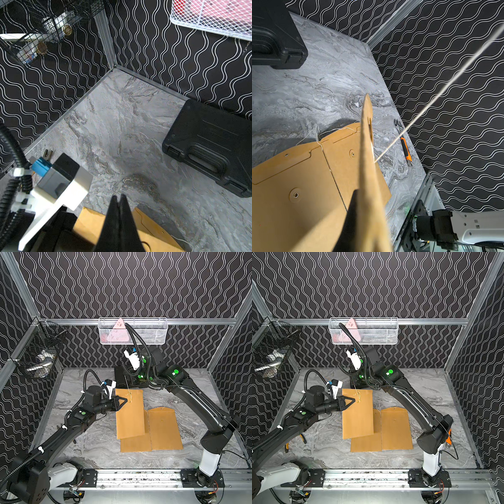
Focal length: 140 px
Which is more close to camera, the knife at pixel (405,149) or the surface at (273,79)? -> surface at (273,79)
Which is more close to camera, the surface at (361,62) or the surface at (271,172)? -> surface at (271,172)
Which is more close to camera, the surface at (477,9) or the surface at (290,236)? -> surface at (290,236)
How far off is the surface at (468,16) from whoever took this picture? Measure in mm. Leave out the unit. -> 564
Is it more than 1000 mm from the camera to the surface at (487,169)? Yes or no? -> no
